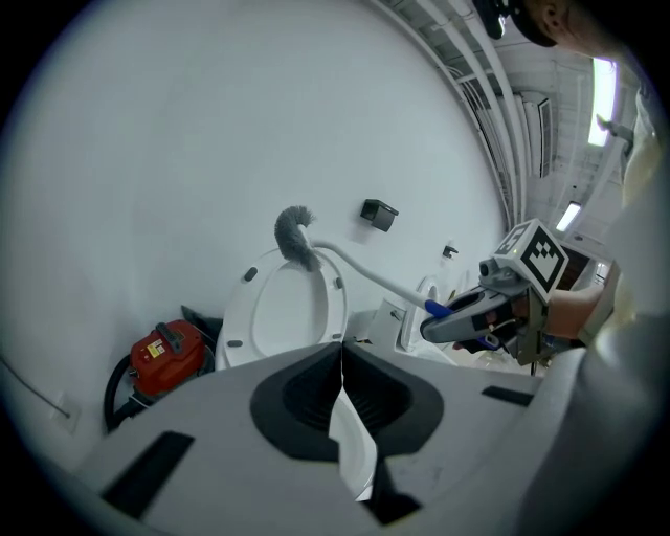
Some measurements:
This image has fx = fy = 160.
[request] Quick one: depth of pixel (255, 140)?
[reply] 49 centimeters
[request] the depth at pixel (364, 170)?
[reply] 76 centimeters
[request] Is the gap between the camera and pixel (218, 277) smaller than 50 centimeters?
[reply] No
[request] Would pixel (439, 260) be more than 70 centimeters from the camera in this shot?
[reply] Yes
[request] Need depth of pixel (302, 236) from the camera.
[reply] 24 centimeters
